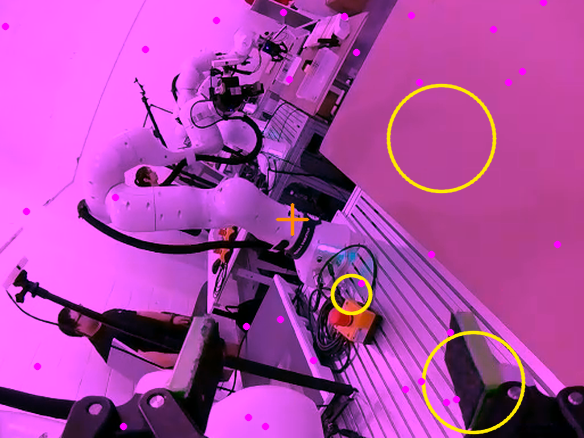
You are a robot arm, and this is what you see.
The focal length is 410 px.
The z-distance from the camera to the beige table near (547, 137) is 0.445 meters.
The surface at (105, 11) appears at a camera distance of 3.787 meters.
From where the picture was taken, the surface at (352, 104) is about 1.121 meters away.
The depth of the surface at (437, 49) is 0.785 meters.
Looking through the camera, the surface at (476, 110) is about 0.601 meters away.
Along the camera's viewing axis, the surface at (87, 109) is 4.265 meters out.
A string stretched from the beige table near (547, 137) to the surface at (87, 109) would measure 4.827 meters.
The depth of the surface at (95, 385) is 2.823 meters.
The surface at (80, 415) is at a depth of 0.085 meters.
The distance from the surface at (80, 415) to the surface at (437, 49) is 0.887 meters.
